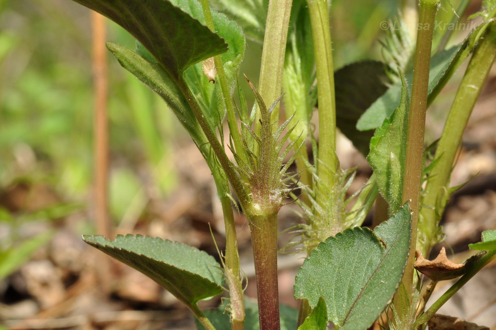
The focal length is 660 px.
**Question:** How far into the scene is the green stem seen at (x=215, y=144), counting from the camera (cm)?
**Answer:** 12.4 cm

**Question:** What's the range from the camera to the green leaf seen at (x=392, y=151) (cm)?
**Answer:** 13.2 cm

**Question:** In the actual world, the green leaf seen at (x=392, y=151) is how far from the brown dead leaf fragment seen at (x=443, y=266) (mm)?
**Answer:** 24 mm

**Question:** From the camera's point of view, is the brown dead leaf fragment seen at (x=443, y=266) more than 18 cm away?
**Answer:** No

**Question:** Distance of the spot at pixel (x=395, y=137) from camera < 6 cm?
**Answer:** No

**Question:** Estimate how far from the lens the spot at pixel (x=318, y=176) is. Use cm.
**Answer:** 14.7 cm

